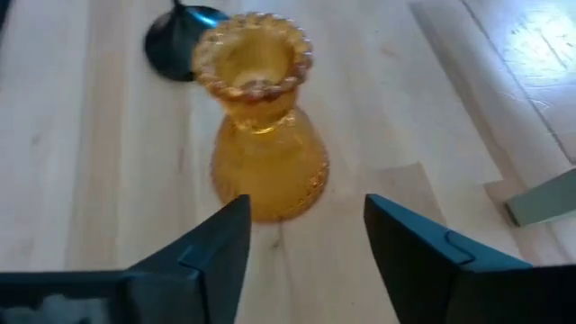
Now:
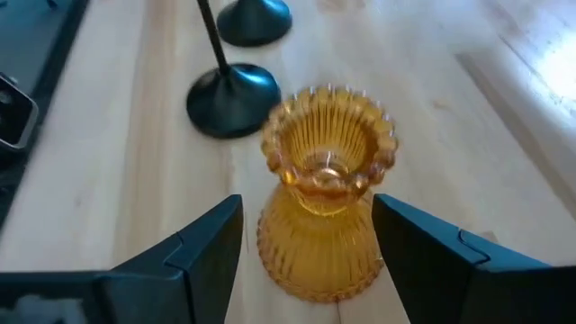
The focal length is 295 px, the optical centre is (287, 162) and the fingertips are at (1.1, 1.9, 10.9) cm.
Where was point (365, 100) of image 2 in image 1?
[287, 24]
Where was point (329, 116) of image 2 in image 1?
[258, 41]
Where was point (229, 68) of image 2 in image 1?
[183, 9]
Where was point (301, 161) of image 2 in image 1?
[236, 82]
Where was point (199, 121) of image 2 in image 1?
[158, 64]
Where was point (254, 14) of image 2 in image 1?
out of view
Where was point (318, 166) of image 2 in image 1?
[250, 85]
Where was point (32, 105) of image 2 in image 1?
out of view
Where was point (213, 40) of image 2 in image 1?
out of view
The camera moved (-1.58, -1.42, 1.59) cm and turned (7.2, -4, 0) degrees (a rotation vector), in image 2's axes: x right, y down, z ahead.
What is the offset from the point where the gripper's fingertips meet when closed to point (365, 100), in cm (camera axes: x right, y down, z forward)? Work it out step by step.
In image 1: (287, 24)
Lens distortion: small
Without the rotation = (287, 24) rotated by (-7.2, 4, 0) degrees = (307, 67)
Shift in x = 307 − 365 = -58 px
Pixels from centre = 307 − 287 = 20 px
Depth = (focal length × move right − pixels from centre × move ahead) ÷ shift = (295 × (-1.58) − 20 × 1.59) ÷ (-58) = (-466.1 − 31.8) ÷ (-58) = -497.9 ÷ (-58) = 8.6 cm
Right of the camera = (x − centre x) × depth ÷ focal length = (365 − 287) × 8.6 ÷ 295 = 2.3 cm
Down from the camera = (y − centre y) × depth ÷ focal length = (100 − 162) × 8.6 ÷ 295 = -1.8 cm
Offset = (right, down, depth) − fingertips = (2.3, -1.8, 8.6) − (1.1, 1.9, 10.9) = (1.2, -3.7, -2.3) cm
Between the fingers? no
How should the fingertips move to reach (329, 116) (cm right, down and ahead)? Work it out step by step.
In image 1: (258, 41)
Lens distortion: small
Without the rotation = (258, 41) rotated by (-7.2, 4, 0) degrees = (279, 83)
Shift in x = 279 − 329 = -50 px
Pixels from centre = 279 − 287 = -8 px
Depth = (focal length × move right − pixels from centre × move ahead) ÷ shift = (295 × (-1.58) − (-8) × 1.59) ÷ (-50) = (-466.1 − (-12.72)) ÷ (-50) = -453.38 ÷ (-50) = 9.1 cm
Right of the camera = (x − centre x) × depth ÷ focal length = (329 − 287) × 9.1 ÷ 295 = 1.3 cm
Down from the camera = (y − centre y) × depth ÷ focal length = (116 − 162) × 9.1 ÷ 295 = -1.4 cm
Offset = (right, down, depth) − fingertips = (1.3, -1.4, 9.1) − (1.1, 1.9, 10.9) = (0.2, -3.3, -1.8) cm
Between the fingers? no
